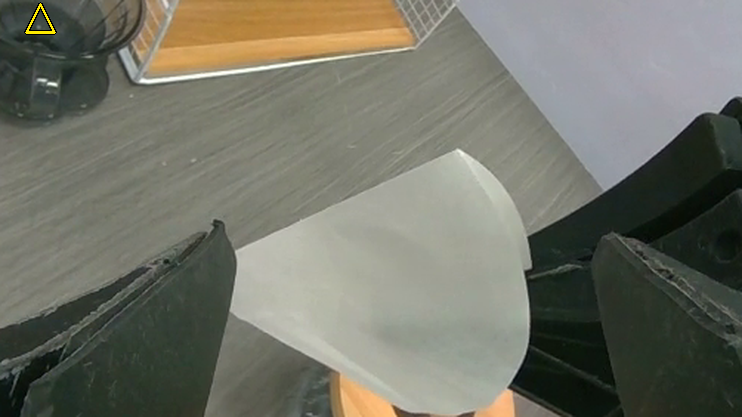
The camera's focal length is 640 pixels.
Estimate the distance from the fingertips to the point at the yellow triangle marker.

38.9 centimeters

